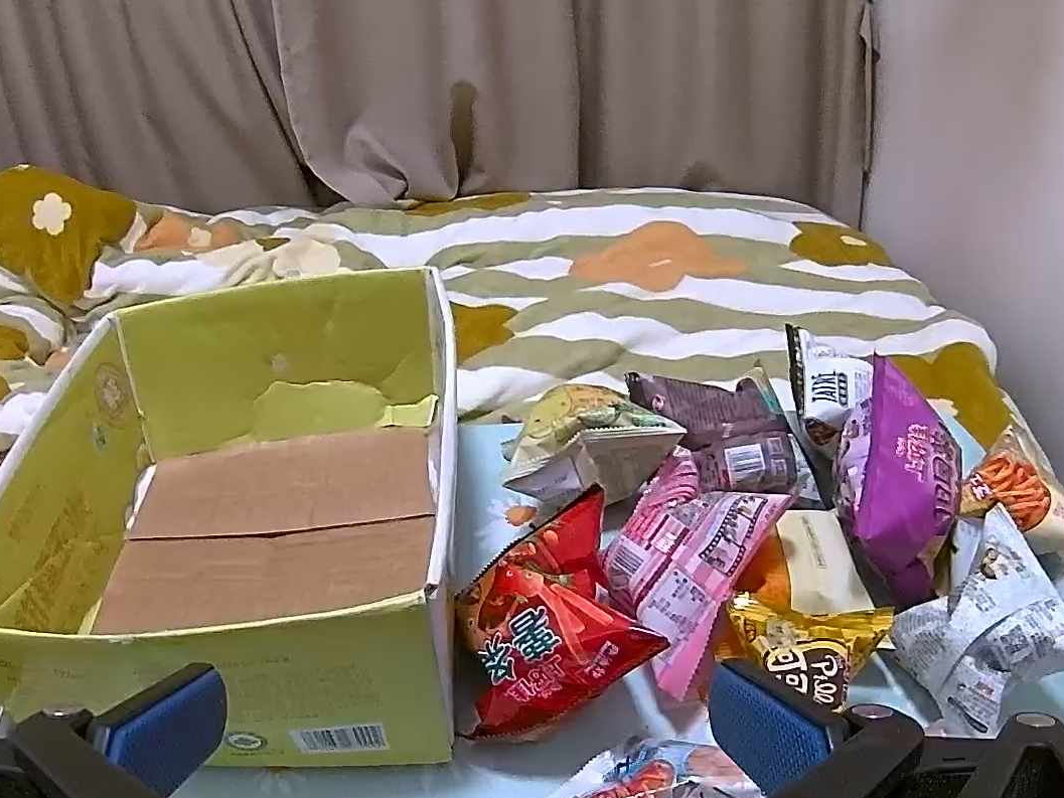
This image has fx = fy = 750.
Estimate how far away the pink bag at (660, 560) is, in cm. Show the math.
Physical span ≈ 6.6 cm
Opposite edges: (615, 538), (730, 595)
Span in pixels = √((730 - 615)² + (595 - 538)²) = 128 px
Depth = focal length · physical span / span in pixels = 750 · 6.6 / 128 = 38.7 cm
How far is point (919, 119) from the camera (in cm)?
112.8
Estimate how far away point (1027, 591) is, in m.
0.310
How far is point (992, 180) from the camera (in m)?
0.961
